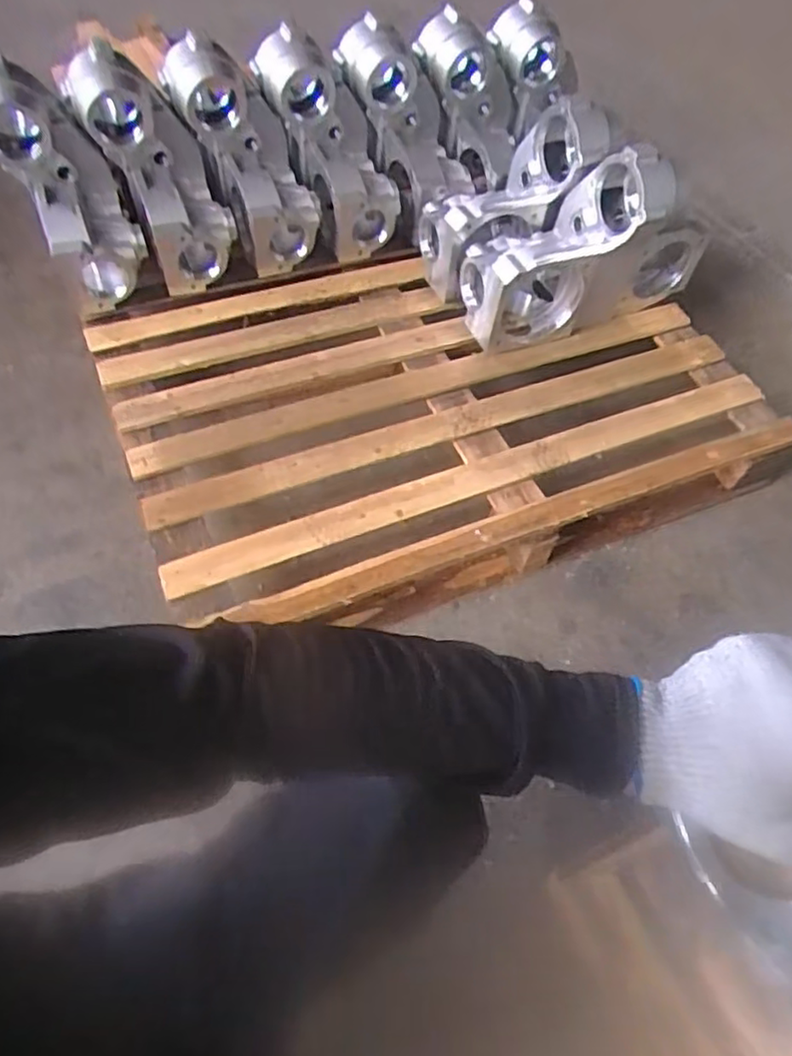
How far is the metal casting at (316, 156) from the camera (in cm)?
129.6
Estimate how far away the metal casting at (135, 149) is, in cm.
119.3
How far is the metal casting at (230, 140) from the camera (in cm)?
125.0
